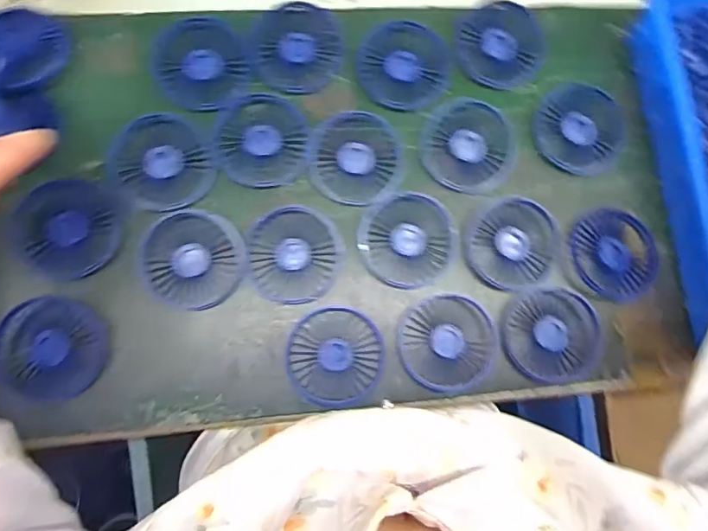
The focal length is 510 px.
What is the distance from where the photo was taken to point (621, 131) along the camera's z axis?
49.9 centimetres

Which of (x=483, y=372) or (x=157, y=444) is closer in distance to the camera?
(x=483, y=372)

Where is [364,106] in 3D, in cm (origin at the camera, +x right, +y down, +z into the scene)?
(1.0, -15.4, 49.0)

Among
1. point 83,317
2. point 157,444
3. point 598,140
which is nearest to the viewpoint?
point 83,317

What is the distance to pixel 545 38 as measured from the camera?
511mm

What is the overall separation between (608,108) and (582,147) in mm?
47

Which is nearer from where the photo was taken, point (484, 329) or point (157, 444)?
point (484, 329)

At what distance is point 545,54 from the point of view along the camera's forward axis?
51.1 centimetres

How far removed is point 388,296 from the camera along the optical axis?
47.8 centimetres

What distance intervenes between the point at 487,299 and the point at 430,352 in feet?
0.24

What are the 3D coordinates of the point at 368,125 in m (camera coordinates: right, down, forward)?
(0.014, -0.135, 0.487)

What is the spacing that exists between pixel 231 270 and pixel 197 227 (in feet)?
0.16

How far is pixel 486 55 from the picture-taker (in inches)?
19.92

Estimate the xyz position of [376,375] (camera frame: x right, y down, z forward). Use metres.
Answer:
(0.021, 0.101, 0.463)

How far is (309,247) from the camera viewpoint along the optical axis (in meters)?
0.47

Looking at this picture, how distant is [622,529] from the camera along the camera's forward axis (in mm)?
262

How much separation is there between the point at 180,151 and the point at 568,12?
412 millimetres

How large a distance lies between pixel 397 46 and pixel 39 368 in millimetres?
438

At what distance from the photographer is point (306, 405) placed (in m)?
0.46

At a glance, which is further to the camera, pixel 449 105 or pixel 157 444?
pixel 157 444

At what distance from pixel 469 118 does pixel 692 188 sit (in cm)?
21.3

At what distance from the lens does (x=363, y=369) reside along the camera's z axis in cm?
46.7

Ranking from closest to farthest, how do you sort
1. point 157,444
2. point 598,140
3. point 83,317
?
point 83,317 → point 598,140 → point 157,444
